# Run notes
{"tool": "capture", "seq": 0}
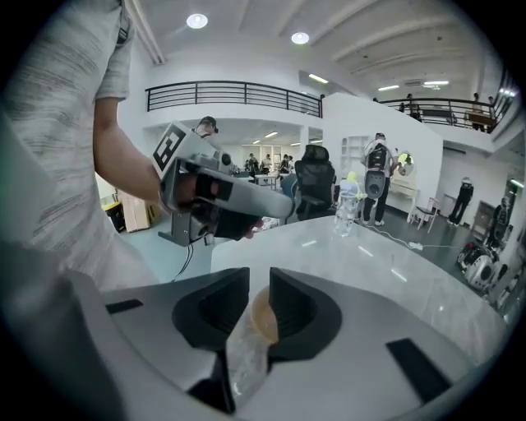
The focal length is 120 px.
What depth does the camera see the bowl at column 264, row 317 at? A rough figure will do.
~0.19 meters
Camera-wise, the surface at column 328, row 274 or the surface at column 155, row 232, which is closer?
The surface at column 328, row 274
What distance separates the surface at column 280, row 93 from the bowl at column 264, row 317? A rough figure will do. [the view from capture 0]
~5.15 meters
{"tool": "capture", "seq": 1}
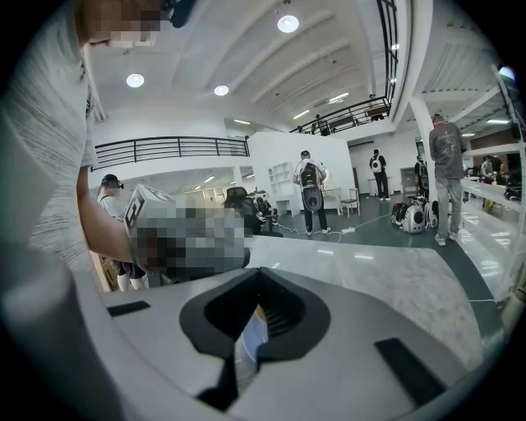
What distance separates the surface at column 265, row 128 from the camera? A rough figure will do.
~6.75 meters
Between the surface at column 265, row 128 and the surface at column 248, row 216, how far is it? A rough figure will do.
~7.03 meters
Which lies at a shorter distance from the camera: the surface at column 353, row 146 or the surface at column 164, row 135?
The surface at column 164, row 135
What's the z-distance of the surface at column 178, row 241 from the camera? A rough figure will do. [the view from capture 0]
~0.14 meters
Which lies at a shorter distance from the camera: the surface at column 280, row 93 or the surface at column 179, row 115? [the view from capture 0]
The surface at column 179, row 115
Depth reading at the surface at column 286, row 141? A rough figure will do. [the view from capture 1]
~4.03 meters
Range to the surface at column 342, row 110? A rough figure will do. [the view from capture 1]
~3.53 meters
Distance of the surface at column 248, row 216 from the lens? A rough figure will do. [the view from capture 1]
~1.78 meters
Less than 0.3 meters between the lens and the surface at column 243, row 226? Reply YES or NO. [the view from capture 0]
YES
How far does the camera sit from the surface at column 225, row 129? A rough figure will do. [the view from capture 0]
~3.91 meters
